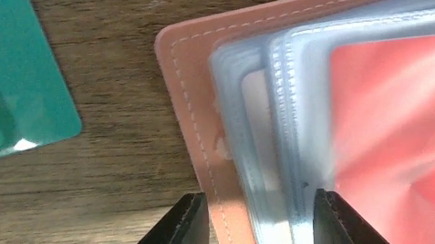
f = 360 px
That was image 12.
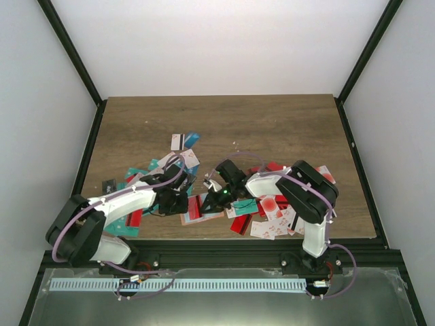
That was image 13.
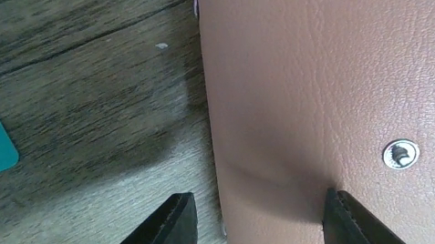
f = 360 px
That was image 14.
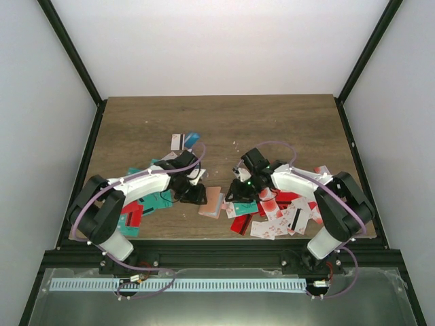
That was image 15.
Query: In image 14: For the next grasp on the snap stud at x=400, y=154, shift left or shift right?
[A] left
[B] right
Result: B
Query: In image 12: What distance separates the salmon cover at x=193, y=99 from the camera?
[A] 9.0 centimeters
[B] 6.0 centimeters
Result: A
